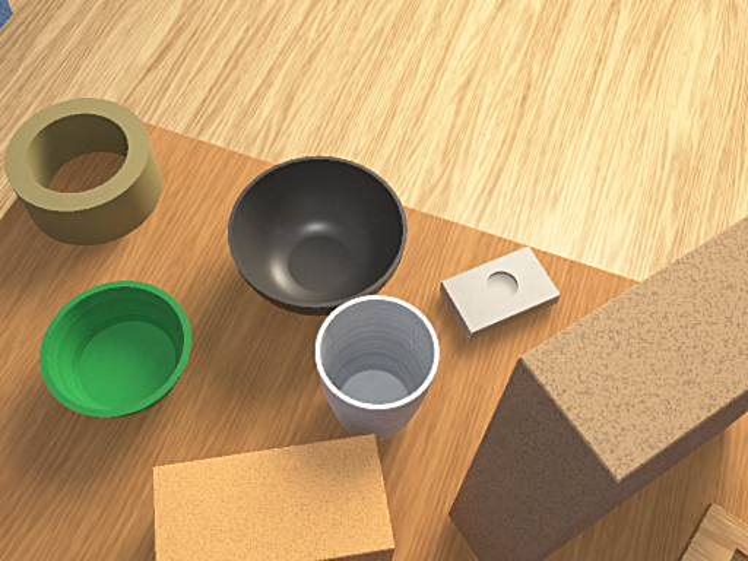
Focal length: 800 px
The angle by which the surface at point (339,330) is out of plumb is 4°.
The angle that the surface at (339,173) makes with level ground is 78°.
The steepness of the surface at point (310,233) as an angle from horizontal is 9°.
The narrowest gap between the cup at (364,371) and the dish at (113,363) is 9 cm.
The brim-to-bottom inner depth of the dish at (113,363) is 3 cm.
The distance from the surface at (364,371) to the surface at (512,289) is 13 cm.
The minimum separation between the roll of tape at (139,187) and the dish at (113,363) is 6 cm.
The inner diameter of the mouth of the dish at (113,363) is 9 cm.
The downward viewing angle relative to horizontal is 61°.
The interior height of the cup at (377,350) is 9 cm.
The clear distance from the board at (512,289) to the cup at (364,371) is 6 cm.
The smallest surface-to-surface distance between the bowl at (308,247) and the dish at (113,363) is 5 cm.
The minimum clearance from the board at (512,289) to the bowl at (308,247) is 4 cm.
